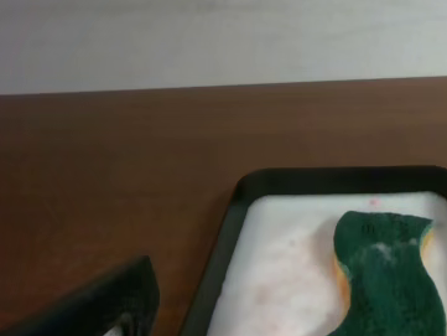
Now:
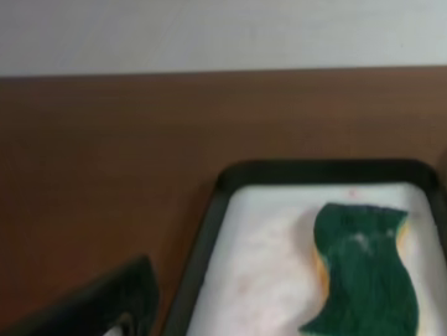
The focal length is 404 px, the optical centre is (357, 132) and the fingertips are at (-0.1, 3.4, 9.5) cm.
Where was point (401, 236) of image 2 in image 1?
[425, 245]
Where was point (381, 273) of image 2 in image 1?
[405, 284]
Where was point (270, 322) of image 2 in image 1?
[289, 335]
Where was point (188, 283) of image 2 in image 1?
[204, 293]
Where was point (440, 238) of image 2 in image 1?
out of view
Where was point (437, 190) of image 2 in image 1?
out of view
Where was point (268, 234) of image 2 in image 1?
[287, 244]
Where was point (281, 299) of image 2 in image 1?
[301, 310]
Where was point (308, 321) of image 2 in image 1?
[329, 334]
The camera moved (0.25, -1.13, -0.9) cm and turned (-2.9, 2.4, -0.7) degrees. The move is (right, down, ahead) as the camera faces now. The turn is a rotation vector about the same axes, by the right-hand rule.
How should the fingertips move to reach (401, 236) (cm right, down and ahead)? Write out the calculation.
Match in image 1: (425, 245)
Lens distortion: small, but the shift is too small to rely on once the turn is undone
Estimated depth ≈ 32.3 cm
Right of the camera = (x − centre x) × depth ÷ focal length = (401 − 357) × 32.3 ÷ 404 = 3.5 cm
Down from the camera = (y − centre y) × depth ÷ focal length = (236 − 132) × 32.3 ÷ 404 = 8.3 cm
Offset = (right, down, depth) − fingertips = (3.5, 8.3, 32.3) − (-0.1, 3.4, 9.5) = (3.6, 4.9, 22.8) cm
Between the fingers? no
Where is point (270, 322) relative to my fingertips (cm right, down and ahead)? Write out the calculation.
Match in image 1: (289, 335)
Lens distortion: small
Without the rotation = (289, 335) rotated by (2.9, -2.4, 0.7) degrees = (271, 311)
Shift in y = 311 − 322 = -11 px
Pixels from centre = 311 − 132 = 179 px
Depth = (focal length × move down − pixels from centre × move ahead) ÷ shift = (404 × (-1.13) − 179 × (-0.9)) ÷ (-11) = (-456.52 − (-161.1)) ÷ (-11) = -295.42 ÷ (-11) = 26.9 cm
Right of the camera = (x − centre x) × depth ÷ focal length = (270 − 357) × 26.9 ÷ 404 = -5.8 cm
Down from the camera = (y − centre y) × depth ÷ focal length = (322 − 132) × 26.9 ÷ 404 = 12.7 cm
Offset = (right, down, depth) − fingertips = (-5.8, 12.7, 26.9) − (-0.1, 3.4, 9.5) = (-5.7, 9.3, 17.4) cm
Between the fingers? no
